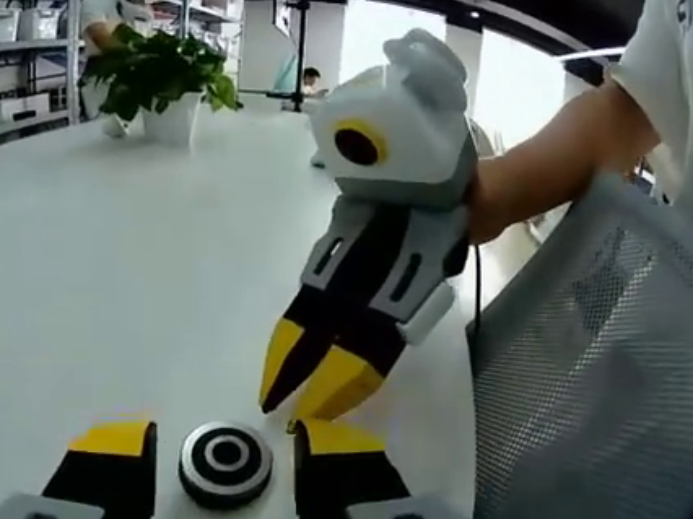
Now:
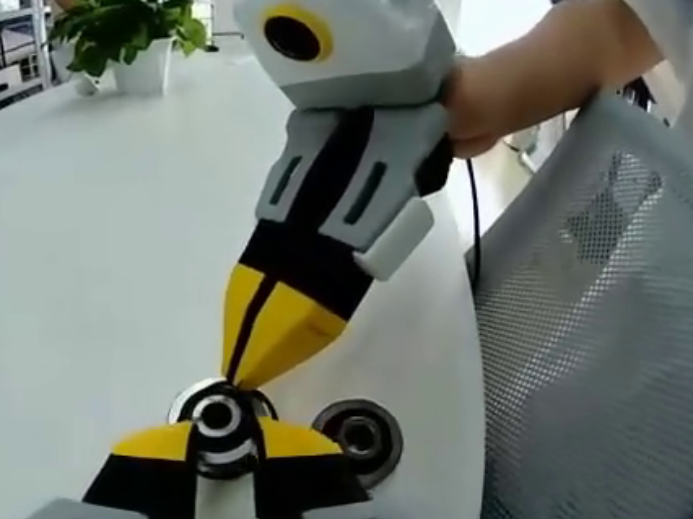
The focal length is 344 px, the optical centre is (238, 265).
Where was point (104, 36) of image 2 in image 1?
[138, 82]
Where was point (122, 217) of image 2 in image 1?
[147, 264]
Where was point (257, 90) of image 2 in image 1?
[278, 152]
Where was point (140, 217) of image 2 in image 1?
[164, 266]
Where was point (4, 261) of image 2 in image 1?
[27, 288]
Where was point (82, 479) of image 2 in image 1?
hidden
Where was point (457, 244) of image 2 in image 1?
[461, 317]
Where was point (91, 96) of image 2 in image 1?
[119, 139]
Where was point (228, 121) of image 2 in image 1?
[251, 182]
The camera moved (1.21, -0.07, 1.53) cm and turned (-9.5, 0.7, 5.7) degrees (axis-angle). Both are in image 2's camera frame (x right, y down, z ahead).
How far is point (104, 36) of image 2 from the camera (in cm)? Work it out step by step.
In image 1: (138, 82)
Lens distortion: too large to triangulate
Depth by eye ≈ 57.9 cm
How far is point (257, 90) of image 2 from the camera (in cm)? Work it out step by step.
In image 1: (278, 152)
Lens distortion: too large to triangulate
Depth by eye ≈ 67.5 cm
